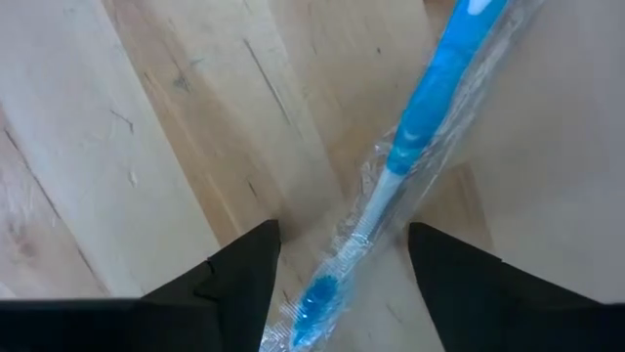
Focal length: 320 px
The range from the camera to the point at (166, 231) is 12.6 cm.
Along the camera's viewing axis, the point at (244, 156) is 11.5 cm out.
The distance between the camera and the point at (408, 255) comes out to 11.7 cm.
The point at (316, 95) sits 10.8 cm from the camera.
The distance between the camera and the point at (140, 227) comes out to 12.5 cm.
